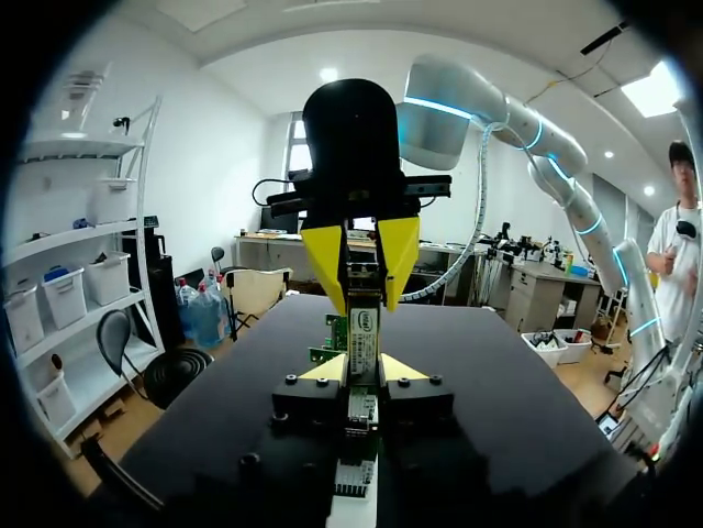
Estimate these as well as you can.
How far off is the point at x=299, y=340 from whoever took this picture? [centimeters] Digits only.
=> 46.7
Which one's nearer, the point at x=266, y=152 or the point at x=524, y=416?
=> point at x=524, y=416
Would you say the point at x=551, y=274 sits under 80 cm away from the camera?
=> Nope.
Camera distance of the point at x=511, y=241? [centimeters] Digits only.
=> 187.1
